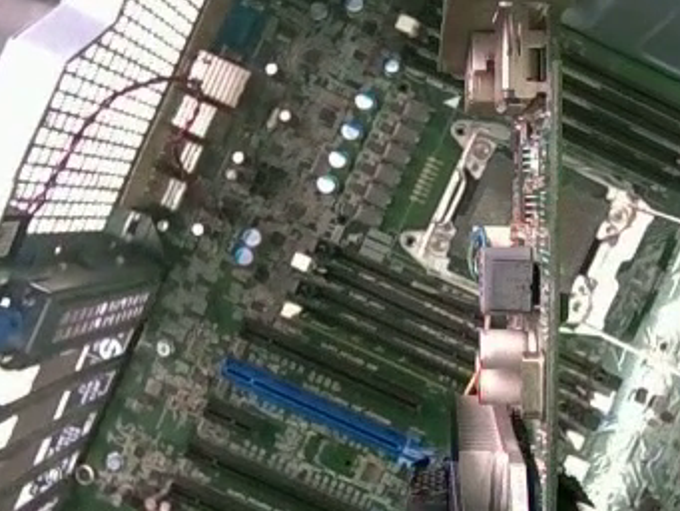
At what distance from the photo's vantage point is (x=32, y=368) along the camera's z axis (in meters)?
0.28

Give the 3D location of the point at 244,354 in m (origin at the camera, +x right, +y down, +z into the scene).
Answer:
(-0.043, 0.046, 0.374)

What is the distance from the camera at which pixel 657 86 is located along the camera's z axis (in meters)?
0.34

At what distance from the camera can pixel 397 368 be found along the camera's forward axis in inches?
14.30

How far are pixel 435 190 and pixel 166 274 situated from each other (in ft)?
0.43

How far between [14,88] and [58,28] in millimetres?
21

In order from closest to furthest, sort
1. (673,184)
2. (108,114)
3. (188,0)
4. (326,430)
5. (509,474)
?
(509,474) < (108,114) < (188,0) < (673,184) < (326,430)

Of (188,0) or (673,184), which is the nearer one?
(188,0)

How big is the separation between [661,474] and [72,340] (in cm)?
26.1

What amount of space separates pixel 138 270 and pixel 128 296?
20 millimetres

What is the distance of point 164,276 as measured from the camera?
37.8 centimetres

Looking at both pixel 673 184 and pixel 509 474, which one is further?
pixel 673 184

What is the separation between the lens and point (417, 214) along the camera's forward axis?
0.36 meters

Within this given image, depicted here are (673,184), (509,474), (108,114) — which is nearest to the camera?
(509,474)

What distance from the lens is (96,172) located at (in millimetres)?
312

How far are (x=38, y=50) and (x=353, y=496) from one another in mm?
239

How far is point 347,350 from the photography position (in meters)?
0.37

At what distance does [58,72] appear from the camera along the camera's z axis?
0.732 ft

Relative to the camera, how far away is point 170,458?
0.38m

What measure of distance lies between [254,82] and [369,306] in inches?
4.52

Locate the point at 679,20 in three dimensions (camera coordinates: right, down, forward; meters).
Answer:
(0.123, -0.086, 0.271)

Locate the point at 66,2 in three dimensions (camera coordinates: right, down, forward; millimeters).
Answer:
(-77, -72, 236)

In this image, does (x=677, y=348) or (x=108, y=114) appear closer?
(x=108, y=114)
